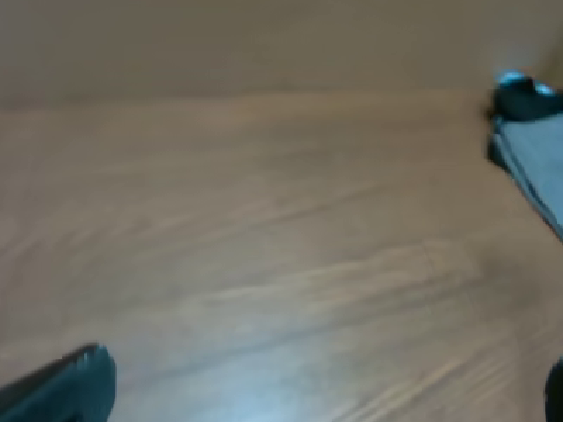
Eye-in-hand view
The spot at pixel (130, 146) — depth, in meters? 0.66 meters
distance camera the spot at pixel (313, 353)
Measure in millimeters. 498 millimeters
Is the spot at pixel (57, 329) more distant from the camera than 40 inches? no
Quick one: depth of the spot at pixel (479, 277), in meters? 0.61 meters
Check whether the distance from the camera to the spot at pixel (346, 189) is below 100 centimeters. yes
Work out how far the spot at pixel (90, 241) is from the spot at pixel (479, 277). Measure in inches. 20 inches
